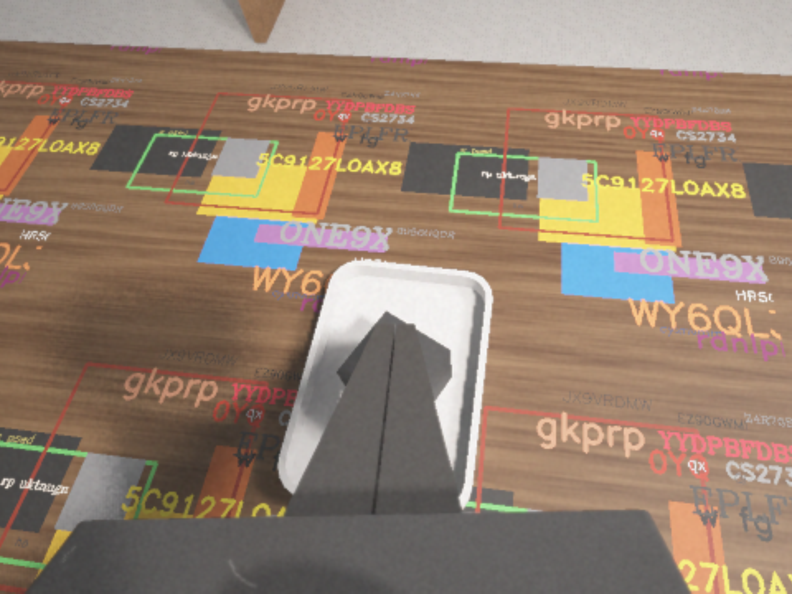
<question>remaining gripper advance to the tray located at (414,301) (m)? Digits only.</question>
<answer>0.08</answer>
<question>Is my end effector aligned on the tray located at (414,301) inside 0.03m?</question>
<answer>Yes</answer>
